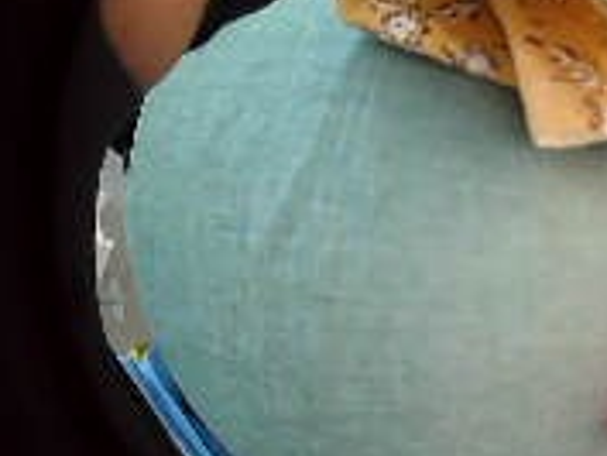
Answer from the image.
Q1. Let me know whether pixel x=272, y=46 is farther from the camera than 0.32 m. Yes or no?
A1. No

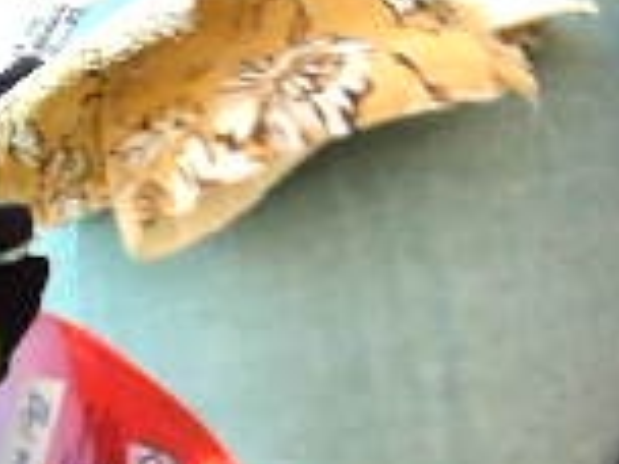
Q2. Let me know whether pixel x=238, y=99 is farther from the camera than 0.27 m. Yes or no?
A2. No

